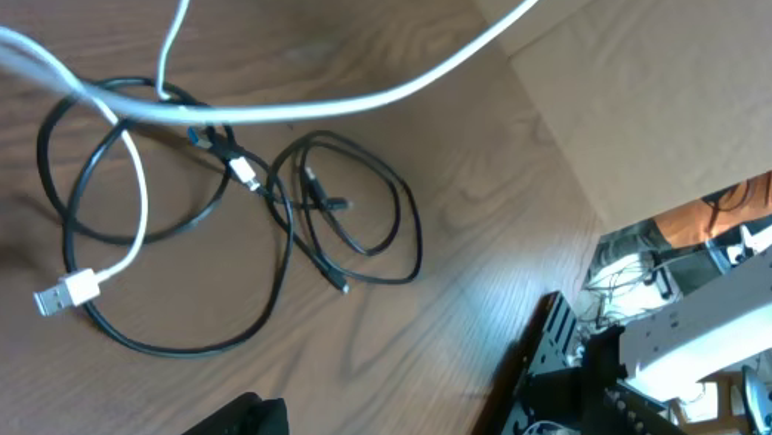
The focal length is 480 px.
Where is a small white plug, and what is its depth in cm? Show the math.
Position in the image: (74, 289)
Edges: (37, 304), (98, 280)
Apparent span = √((98 − 37)² + (304 − 280)²) = 66 px
Real span ≈ 3.5 cm
Depth = focal length × real span / apparent span = 480 × 3.5 / 66 = 25.5 cm
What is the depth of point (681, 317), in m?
0.396
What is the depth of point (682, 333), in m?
0.389
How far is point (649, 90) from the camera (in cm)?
84.8
